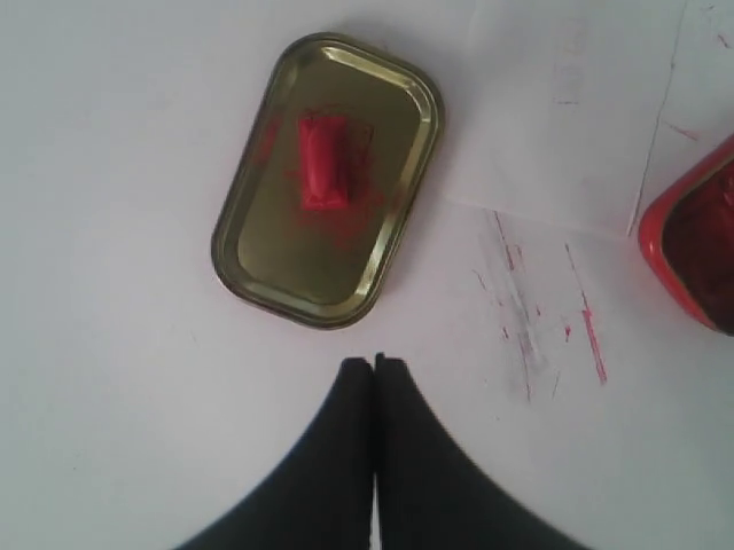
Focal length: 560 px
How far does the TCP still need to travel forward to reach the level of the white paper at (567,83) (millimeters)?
194
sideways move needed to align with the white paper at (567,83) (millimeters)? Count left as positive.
-99
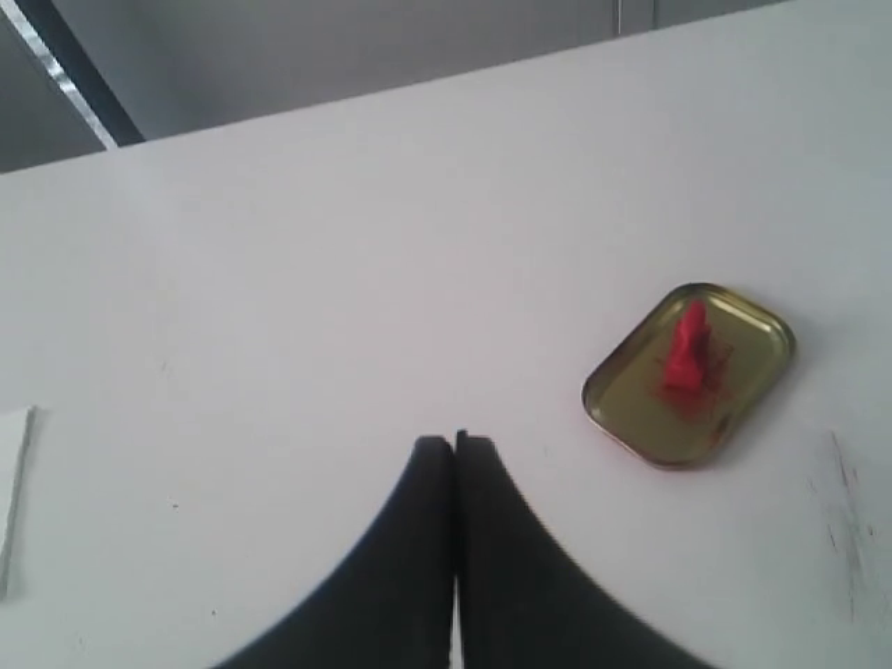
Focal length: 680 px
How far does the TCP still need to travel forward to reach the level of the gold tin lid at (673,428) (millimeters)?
256
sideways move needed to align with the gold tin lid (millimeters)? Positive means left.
-134
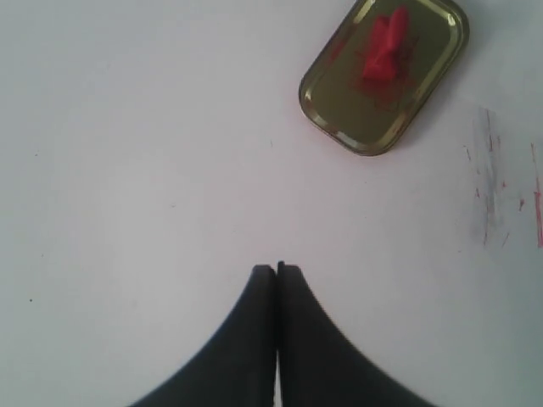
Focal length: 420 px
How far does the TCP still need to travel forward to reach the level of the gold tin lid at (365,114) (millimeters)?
213
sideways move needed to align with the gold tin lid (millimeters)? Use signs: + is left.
-70
